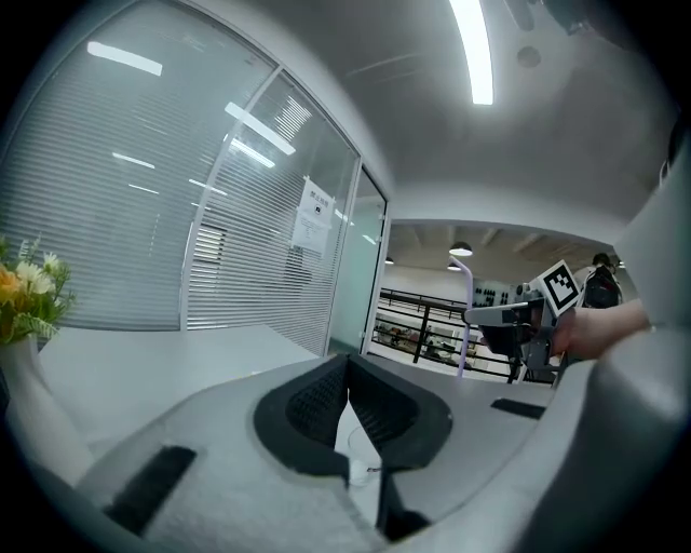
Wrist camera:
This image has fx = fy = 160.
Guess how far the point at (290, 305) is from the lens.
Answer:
106.4 cm
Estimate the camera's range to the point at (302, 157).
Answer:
94.3 cm
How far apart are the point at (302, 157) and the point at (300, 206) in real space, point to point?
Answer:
35.5 cm
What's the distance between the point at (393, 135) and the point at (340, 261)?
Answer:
259.4 cm
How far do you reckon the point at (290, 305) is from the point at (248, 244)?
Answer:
48.6 cm
